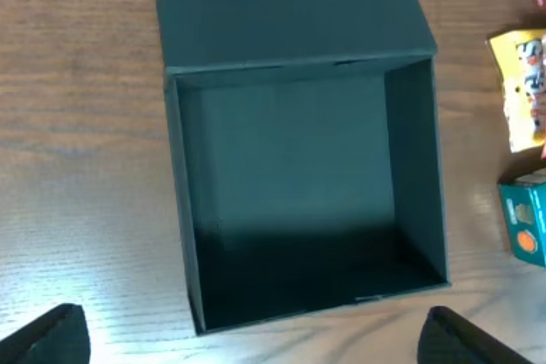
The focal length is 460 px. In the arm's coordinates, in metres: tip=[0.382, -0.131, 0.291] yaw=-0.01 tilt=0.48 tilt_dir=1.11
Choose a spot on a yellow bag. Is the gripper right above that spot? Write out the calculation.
Yellow bag: pixel (516, 46)
Spot straight below the gripper: (169, 195)
Offset right in the picture ≈ 0.317 m
Offset up in the picture ≈ 0.139 m
Picture right, in the arm's axes = (cos(yaw), sin(yaw)) = (cos(-0.01), sin(-0.01)) = (1.000, -0.010)
Picture up, in the arm's axes = (-sin(yaw), cos(yaw)) = (0.010, 1.000)
Move = offset right × picture right + offset up × picture up = 0.317 × (1.000, -0.010) + 0.139 × (0.010, 1.000) = (0.318, 0.136) m
Goal = tip + move = (0.382, -0.131) + (0.318, 0.136) = (0.700, 0.005) m
Length of the move = √(0.318² + 0.136²) = 0.346 m
Lined up (within 0.02 m)? 0.346 ≥ 0.02, so no
